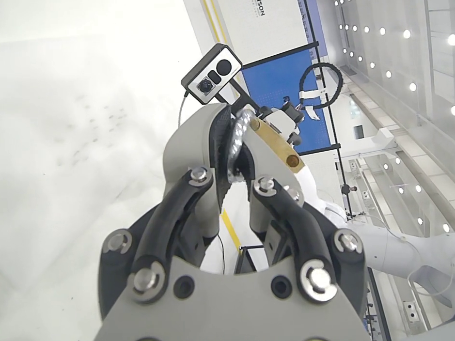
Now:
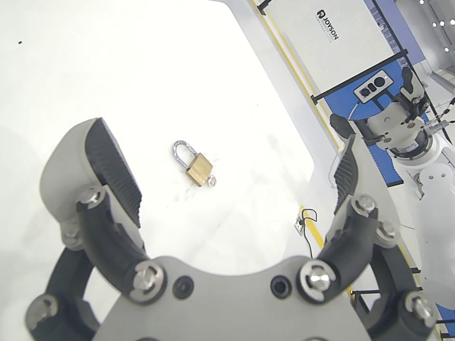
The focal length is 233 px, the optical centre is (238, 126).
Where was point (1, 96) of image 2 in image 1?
out of view
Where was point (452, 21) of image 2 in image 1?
[355, 27]
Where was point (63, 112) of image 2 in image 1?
out of view
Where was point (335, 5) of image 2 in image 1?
out of view
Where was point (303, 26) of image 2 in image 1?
out of view
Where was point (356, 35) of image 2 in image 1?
[279, 17]
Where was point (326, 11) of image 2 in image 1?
out of view
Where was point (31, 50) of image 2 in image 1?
out of view
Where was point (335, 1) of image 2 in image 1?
out of view
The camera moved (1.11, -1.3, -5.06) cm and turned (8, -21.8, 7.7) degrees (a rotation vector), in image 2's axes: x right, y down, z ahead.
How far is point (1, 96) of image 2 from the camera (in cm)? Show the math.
Same point in image 1: out of view, so can't triangulate
Estimated depth ≈ 21.6 cm
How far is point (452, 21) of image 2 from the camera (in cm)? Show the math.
Same point in image 1: (355, 27)
Lens distortion: too large to triangulate
Estimated depth ≈ 533.4 cm
